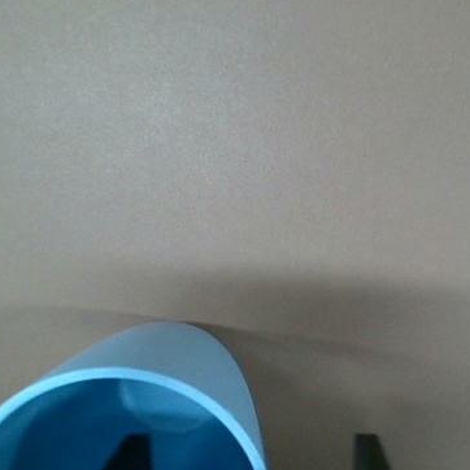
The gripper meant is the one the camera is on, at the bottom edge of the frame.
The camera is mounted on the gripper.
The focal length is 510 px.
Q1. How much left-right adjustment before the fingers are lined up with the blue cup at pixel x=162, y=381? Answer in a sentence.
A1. The lateral shift required before the jaws line up with the blue cup is 0.8 in to the left.

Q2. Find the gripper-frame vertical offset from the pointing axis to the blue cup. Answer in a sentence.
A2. Aligning the fingers with the blue cup, as seen in the wrist camera, takes a vertical move of 1.4 in up.

